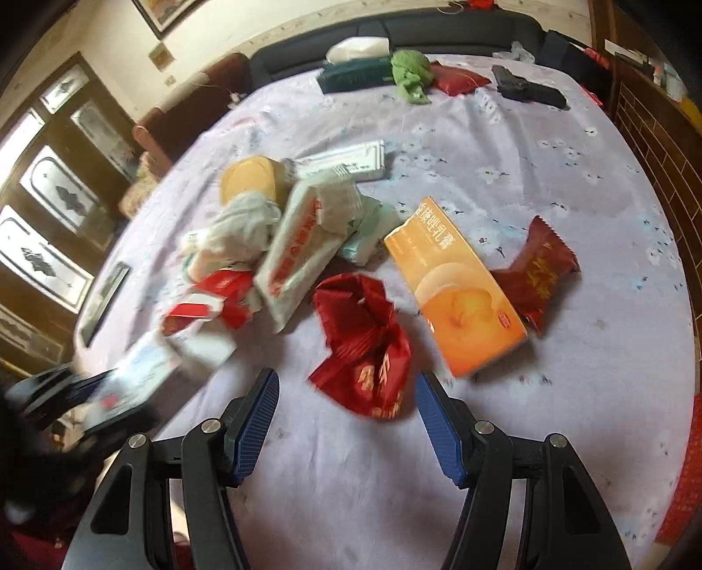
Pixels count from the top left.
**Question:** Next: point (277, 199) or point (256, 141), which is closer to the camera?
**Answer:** point (277, 199)

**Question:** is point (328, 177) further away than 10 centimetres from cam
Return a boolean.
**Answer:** true

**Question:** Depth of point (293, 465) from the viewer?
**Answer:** 14.9 centimetres

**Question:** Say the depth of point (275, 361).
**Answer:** 18.8 centimetres

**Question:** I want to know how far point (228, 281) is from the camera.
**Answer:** 18.5 centimetres

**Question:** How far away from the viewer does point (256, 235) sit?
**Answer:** 19.0 centimetres

